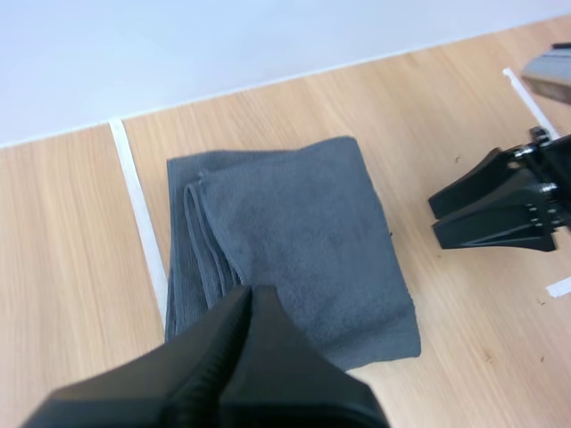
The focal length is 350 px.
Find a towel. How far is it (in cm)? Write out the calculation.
Location: (285, 241)
Edges: (169, 273), (394, 248)
Apparent size = sqrt((394 - 169)^2 + (273 - 248)^2) = 226 px
True size: about 19.8 cm
Distance from the camera = focal length * true size / apparent size = 350 * 19.8 / 226 = 30.7 cm
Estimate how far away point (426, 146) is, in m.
0.365
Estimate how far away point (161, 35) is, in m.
0.272
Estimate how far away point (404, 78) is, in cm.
39.6
